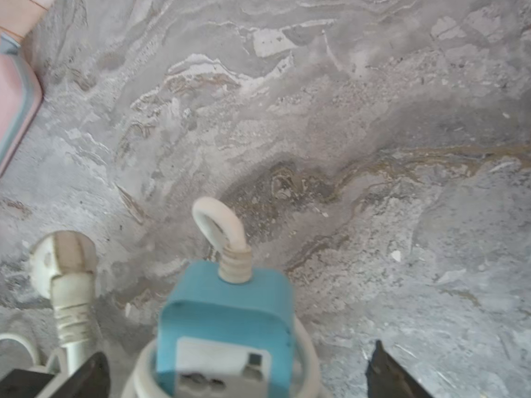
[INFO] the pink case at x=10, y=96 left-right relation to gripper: left
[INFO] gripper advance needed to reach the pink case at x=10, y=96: 32.2 centimeters
